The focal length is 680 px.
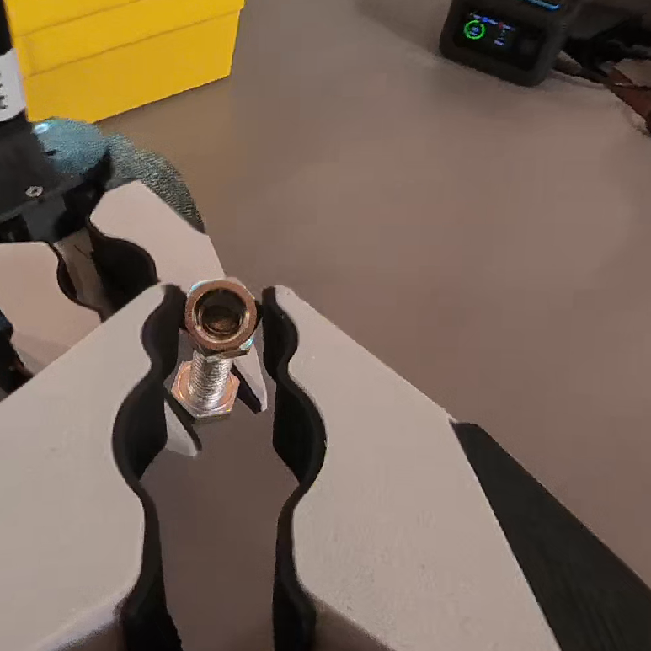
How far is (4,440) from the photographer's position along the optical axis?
8.6 cm

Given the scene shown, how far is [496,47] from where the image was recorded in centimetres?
47.7

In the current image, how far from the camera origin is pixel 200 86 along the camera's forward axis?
44.4 centimetres

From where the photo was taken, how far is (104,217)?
218 mm

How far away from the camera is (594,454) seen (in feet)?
1.110

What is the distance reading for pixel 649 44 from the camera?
1.779ft

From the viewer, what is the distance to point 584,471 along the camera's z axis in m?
0.332

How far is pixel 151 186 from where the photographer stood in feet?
0.758
